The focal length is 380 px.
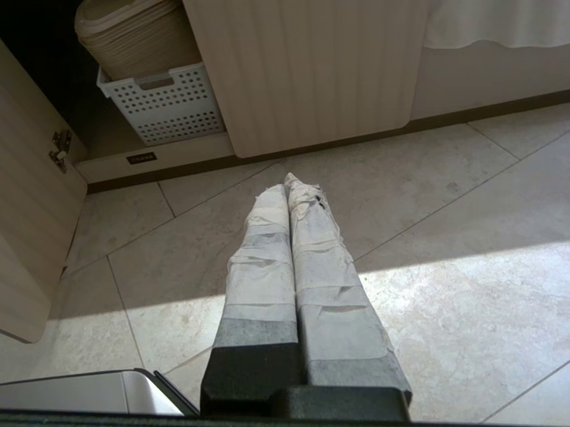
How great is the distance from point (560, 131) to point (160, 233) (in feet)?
3.110

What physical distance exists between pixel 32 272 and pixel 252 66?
0.599 metres

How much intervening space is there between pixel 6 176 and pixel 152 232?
322mm

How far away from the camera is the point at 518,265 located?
2.419ft

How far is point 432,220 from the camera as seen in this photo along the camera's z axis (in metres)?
0.813

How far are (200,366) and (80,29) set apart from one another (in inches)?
27.49

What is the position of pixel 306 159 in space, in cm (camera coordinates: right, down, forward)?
(5.2, -13.4, 96.0)

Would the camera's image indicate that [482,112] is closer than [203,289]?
No

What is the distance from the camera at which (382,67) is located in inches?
30.19

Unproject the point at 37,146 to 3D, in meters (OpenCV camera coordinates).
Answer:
(-0.531, -0.145, 0.780)

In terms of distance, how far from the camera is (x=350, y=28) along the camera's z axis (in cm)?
68.9

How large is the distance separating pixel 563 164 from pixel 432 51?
0.381m

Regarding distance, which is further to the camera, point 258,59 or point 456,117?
point 456,117

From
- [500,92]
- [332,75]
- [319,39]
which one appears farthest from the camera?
[500,92]

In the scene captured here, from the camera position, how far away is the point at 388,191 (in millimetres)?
870

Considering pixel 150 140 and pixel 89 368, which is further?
pixel 150 140

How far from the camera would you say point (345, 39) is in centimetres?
70.6

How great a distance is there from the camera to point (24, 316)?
0.696 metres

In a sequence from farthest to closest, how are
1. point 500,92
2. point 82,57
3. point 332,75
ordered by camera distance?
point 82,57, point 500,92, point 332,75

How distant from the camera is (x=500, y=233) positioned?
0.777m

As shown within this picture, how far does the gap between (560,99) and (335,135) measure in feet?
1.747

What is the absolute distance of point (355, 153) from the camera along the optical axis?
946mm

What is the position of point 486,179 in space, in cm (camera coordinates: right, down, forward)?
(43.4, -7.3, 85.3)
